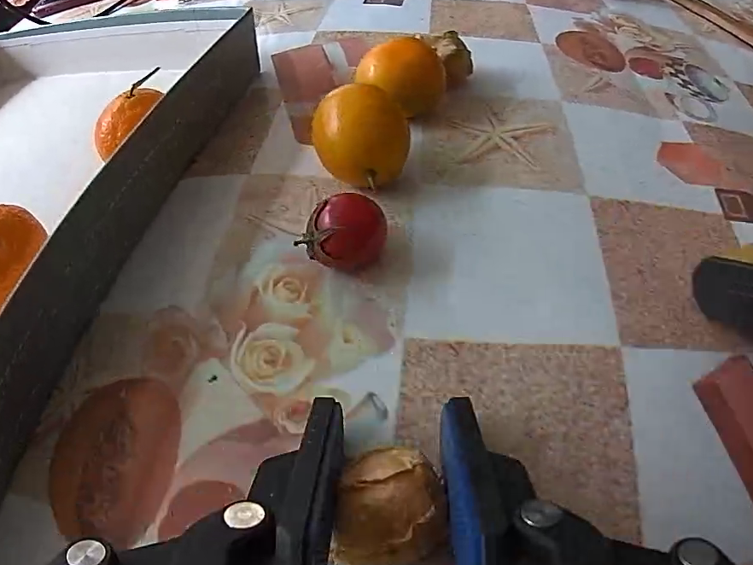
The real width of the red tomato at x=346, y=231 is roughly 2.3 cm.
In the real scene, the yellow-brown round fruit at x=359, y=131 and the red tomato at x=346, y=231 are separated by 4.1 cm, point to point.
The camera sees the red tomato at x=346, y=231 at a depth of 14.8 cm.
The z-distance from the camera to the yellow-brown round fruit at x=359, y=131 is 16.8 cm.
